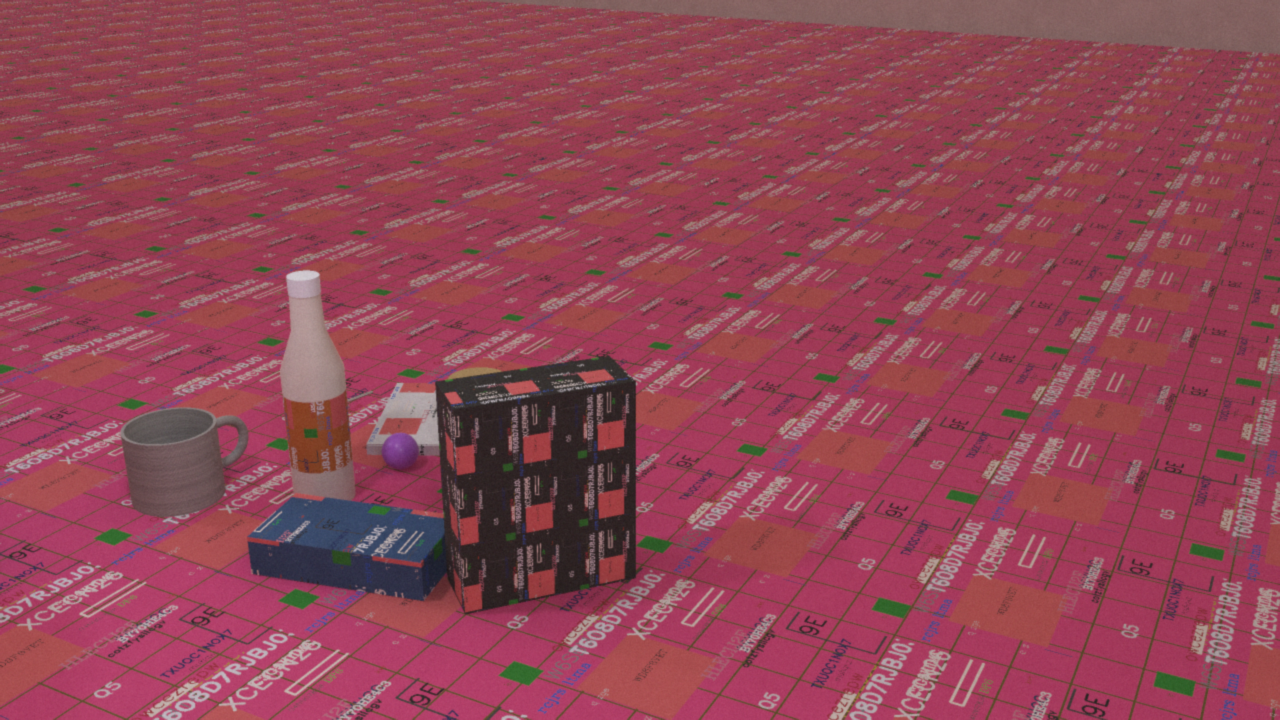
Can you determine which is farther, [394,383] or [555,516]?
[394,383]

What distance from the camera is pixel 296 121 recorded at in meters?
3.01

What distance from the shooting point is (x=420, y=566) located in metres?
1.10

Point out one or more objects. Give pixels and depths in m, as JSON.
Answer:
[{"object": "mug", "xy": [180, 464], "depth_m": 1.235}]

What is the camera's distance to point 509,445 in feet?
3.45

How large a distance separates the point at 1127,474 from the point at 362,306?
103.3cm

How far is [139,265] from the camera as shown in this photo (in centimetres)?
199.0

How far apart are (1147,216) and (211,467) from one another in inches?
66.03

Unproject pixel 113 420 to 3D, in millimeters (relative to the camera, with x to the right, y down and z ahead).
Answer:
(-594, 68, 1458)

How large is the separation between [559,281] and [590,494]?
2.814ft

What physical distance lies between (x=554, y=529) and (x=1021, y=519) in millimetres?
466

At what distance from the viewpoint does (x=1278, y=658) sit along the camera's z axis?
1.03m

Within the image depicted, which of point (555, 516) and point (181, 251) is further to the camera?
point (181, 251)

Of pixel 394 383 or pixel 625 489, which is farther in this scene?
pixel 394 383

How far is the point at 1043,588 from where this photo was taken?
1.13 meters

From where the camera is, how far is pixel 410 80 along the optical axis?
3.53m

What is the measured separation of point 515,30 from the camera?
446.2 cm

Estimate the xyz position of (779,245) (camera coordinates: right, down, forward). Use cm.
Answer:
(22.6, -18.5, 209.1)
